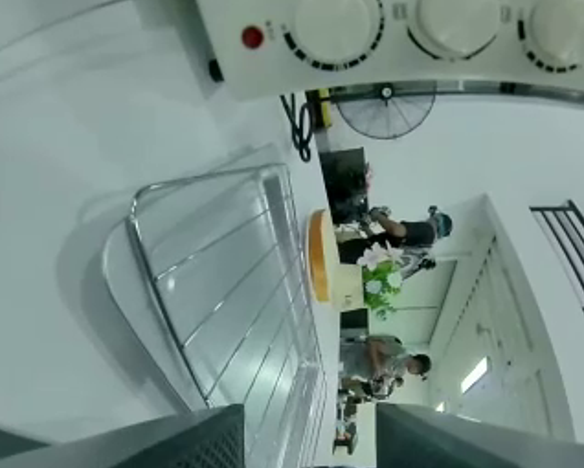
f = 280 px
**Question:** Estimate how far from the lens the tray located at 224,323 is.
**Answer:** 18.0 centimetres

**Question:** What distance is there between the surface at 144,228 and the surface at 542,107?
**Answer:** 356.2 centimetres

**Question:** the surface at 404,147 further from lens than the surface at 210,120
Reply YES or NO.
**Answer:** YES

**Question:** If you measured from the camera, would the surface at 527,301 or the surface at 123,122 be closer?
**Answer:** The surface at 123,122

